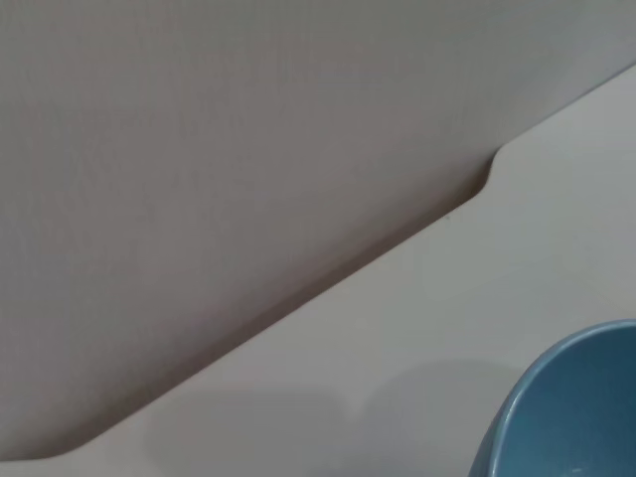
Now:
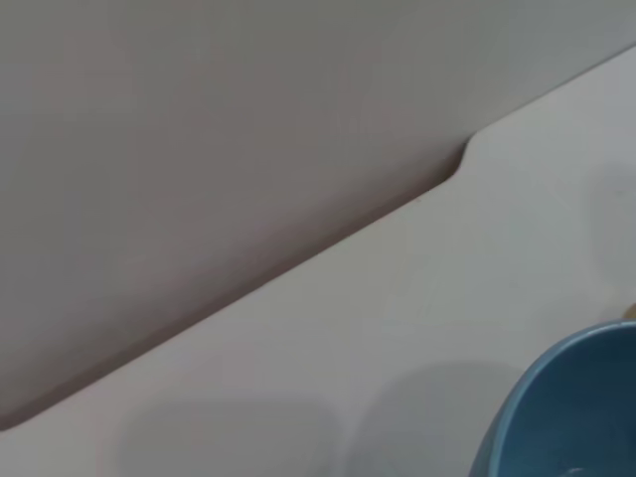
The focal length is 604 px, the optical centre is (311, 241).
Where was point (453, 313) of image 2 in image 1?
[486, 331]
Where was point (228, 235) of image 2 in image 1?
[266, 260]
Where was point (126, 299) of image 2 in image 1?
[172, 325]
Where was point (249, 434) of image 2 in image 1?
[294, 454]
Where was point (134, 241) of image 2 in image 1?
[180, 273]
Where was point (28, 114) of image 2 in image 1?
[88, 169]
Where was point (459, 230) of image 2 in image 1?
[489, 247]
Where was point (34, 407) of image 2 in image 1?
[87, 428]
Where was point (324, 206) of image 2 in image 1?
[356, 226]
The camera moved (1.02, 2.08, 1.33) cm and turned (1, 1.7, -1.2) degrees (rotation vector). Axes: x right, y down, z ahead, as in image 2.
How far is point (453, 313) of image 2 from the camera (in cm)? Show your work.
Match in image 1: (486, 331)
Lens distortion: small
With the camera's turn undone = (486, 331) rotated by (-1, -1.7, 1.2) degrees = (465, 344)
Shift in y = 344 - 313 = 31 px
Pixels from centre = 344 - 241 = 103 px
Depth = (focal length * move down - pixels from centre * move ahead) / shift = (604 * 2.08 - 103 * 1.33) / 31 = (1256.32 - 136.99) / 31 = 1119.33 / 31 = 36.1 cm
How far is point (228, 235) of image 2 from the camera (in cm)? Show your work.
Match in image 1: (266, 260)
Lens distortion: small
With the camera's turn undone = (266, 260) rotated by (-1, -1.7, 1.2) degrees = (247, 269)
Shift in y = 269 - 235 = 34 px
Pixels from centre = 269 - 241 = 28 px
Depth = (focal length * move down - pixels from centre * move ahead) / shift = (604 * 2.08 - 28 * 1.33) / 34 = (1256.32 - 37.24) / 34 = 1219.08 / 34 = 35.9 cm
